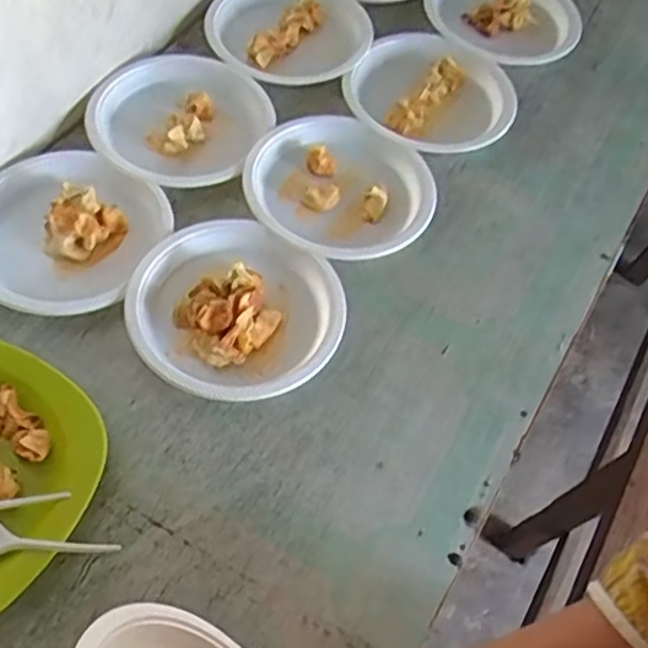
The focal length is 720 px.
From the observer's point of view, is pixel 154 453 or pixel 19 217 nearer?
pixel 154 453

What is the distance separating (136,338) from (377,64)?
495 mm

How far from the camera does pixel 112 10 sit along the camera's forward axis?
818mm

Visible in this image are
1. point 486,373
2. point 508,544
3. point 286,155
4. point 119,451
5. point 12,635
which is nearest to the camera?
point 12,635

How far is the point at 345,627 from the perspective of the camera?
551 millimetres

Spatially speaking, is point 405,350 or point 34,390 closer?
point 34,390

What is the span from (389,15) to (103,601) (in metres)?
0.841

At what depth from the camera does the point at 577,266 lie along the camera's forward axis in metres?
0.786

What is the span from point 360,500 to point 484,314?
9.31 inches

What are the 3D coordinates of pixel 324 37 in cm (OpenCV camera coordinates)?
(0.0, -38.9, 101.2)

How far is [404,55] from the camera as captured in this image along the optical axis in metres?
0.940

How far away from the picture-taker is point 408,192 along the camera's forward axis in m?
0.835

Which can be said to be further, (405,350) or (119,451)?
(405,350)

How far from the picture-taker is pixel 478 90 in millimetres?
938

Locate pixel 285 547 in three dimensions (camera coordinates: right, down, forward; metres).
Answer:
(-0.032, 0.185, 0.583)

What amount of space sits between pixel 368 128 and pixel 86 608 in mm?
592

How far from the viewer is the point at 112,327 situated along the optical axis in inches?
26.96

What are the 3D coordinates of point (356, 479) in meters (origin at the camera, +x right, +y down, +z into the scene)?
(0.028, 0.135, 0.620)

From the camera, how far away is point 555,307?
0.755 meters

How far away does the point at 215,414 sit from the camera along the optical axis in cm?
64.5

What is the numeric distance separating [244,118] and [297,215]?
0.177 metres

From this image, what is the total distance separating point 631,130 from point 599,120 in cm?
4.1

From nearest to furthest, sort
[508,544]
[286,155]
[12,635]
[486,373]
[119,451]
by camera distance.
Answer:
1. [12,635]
2. [119,451]
3. [486,373]
4. [286,155]
5. [508,544]
